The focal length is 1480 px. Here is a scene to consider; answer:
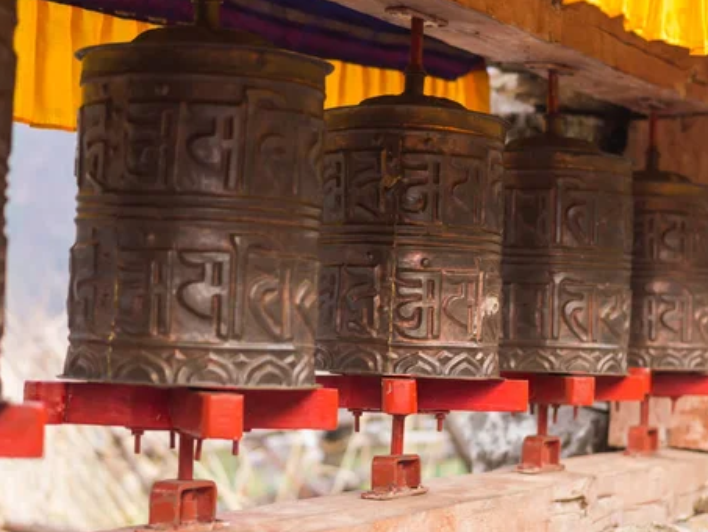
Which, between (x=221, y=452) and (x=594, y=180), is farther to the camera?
(x=221, y=452)

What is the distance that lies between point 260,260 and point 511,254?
7.31 feet

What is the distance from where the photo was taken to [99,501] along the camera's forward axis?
8.19 m

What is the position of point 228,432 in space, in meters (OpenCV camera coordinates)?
(-0.29, 0.39, 3.47)

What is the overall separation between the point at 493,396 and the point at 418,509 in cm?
49

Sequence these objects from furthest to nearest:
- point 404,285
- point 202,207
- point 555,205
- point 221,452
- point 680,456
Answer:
point 221,452, point 680,456, point 555,205, point 404,285, point 202,207

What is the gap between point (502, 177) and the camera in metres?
4.84

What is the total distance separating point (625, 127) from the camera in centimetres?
733

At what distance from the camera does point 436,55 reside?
620 centimetres

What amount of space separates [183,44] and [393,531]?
5.43ft

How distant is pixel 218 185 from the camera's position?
3484 mm

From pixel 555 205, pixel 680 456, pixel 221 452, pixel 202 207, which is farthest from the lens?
pixel 221 452

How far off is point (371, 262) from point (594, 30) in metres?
1.59

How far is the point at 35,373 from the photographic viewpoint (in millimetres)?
8136

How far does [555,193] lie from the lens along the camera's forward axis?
5.56 meters

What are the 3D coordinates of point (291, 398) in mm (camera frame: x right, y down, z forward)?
(-158, 333, 3737)

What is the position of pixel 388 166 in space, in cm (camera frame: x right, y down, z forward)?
(11, -31, 462)

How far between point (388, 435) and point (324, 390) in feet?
20.9

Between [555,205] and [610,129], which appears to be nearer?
[555,205]

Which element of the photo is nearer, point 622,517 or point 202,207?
point 202,207

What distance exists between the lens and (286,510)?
436cm

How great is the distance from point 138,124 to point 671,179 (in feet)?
11.2

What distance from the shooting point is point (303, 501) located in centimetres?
457
